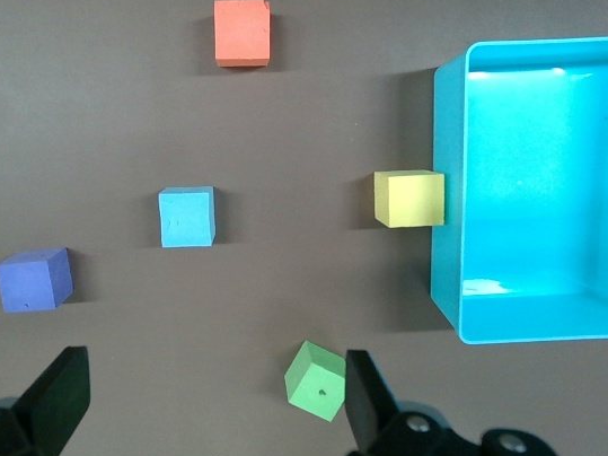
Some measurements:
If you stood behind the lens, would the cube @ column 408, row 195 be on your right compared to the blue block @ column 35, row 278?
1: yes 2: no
1
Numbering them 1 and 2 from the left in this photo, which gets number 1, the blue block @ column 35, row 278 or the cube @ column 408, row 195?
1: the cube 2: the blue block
2
